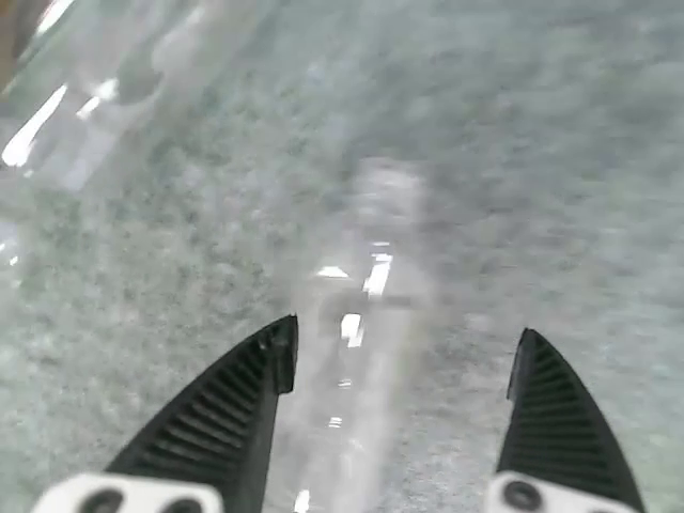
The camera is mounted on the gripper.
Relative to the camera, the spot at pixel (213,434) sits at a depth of 0.090 meters.
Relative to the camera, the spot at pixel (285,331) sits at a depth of 0.124 meters.
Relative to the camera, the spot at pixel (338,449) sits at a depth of 0.193 meters.
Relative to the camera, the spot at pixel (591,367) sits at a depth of 0.174 meters.
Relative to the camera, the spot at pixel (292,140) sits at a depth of 0.146 meters.
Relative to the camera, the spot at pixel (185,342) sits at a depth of 0.174 meters.
